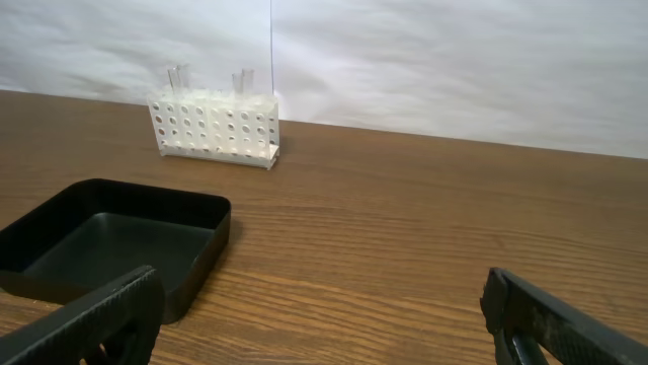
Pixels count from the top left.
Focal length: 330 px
(1) Suppose a robot must pull the white plastic test-tube rack seen at (217, 126), not push it, so it ends up further off-centre in the image. Which side of the white plastic test-tube rack seen at (217, 126) should the gripper hold, left or right?
Solution: Left.
(2) To slide the white plastic test-tube rack seen at (217, 126) toward the centre of the photo, which side of it should you push on, right or left?
Solution: Left.
